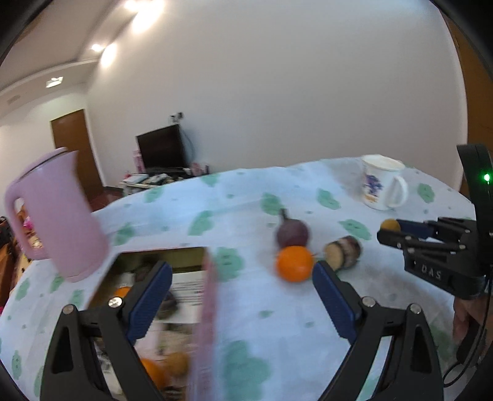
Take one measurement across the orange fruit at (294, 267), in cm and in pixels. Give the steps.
Actual span ≈ 4.3 cm
Endpoints: (294, 245), (294, 282)
Span in the image = 282 - 245 = 37 px
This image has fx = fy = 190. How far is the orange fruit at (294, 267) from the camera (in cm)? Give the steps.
Depth = focal length · actual span / span in the image = 190 · 4.3 / 37 = 22.1 cm
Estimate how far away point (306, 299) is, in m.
0.188
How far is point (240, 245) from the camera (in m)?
0.289
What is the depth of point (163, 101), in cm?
160.8
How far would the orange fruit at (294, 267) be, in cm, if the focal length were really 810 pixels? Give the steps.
Depth = focal length · actual span / span in the image = 810 · 4.3 / 37 = 94.1 cm
